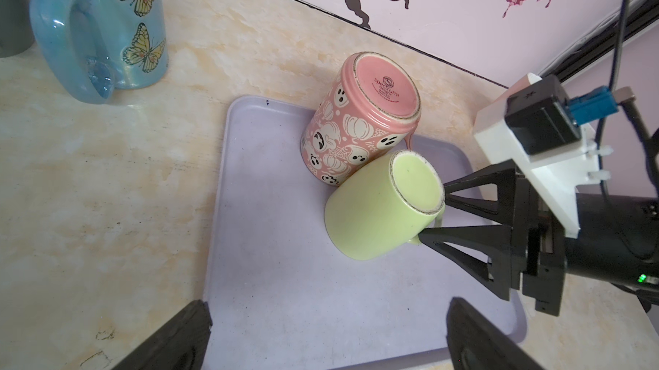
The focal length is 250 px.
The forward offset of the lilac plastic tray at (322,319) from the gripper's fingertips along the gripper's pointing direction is 84 mm.
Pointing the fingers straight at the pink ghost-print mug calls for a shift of 35 mm to the right and 36 mm up.
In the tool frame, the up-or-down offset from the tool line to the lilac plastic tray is 125 mm down.
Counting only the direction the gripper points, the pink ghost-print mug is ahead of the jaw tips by 142 mm.
